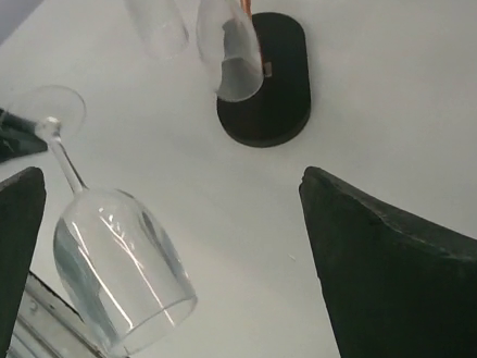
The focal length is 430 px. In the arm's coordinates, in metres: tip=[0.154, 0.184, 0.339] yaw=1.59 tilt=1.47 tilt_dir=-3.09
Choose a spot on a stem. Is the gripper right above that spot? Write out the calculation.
Stem: at (78, 186)
Where the gripper would land: (270, 318)
Error right in the image ≈ -0.102 m
Error up in the image ≈ 0.058 m
Image right, in the arm's axes = (cos(yaw), sin(yaw)) = (cos(1.59), sin(1.59)) = (-0.019, 1.000)
Image up, in the arm's axes = (-sin(yaw), cos(yaw)) = (-1.000, -0.019)
Move = error right · image right + error up · image up = -0.102 · (-0.019, 1.000) + 0.058 · (-1.000, -0.019) = (-0.056, -0.103) m
Goal = tip + move = (0.154, 0.184) + (-0.056, -0.103) = (0.098, 0.081) m
Distance to move = √((-0.056)² + (-0.103)²) = 0.117 m
Lined up (within 0.02 m)? 0.117 ≥ 0.02, so no
